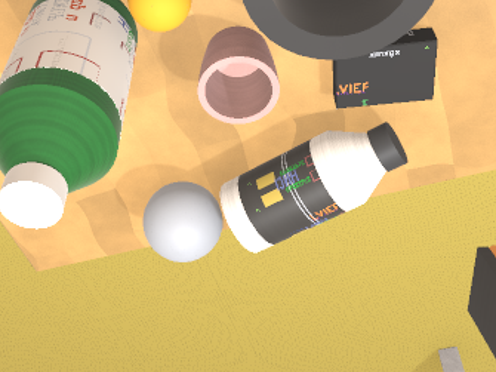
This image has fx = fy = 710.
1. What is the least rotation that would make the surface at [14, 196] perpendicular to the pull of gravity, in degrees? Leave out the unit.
0
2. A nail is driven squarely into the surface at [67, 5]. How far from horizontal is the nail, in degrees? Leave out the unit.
0
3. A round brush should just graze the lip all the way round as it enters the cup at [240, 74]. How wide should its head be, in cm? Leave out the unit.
4.0
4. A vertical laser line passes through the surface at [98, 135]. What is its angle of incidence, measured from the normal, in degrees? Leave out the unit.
55
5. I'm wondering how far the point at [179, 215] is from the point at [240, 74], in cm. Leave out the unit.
10.4
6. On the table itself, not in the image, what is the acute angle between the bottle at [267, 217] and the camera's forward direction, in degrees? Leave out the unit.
59
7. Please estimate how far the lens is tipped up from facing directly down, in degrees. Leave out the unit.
42
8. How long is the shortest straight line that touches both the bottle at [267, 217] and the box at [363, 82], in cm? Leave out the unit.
1.2
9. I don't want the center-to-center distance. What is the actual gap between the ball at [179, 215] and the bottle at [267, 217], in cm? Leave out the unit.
0.8
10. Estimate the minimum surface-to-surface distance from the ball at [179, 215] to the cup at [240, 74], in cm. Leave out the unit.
7.6
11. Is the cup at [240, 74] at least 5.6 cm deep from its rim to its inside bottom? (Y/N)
N
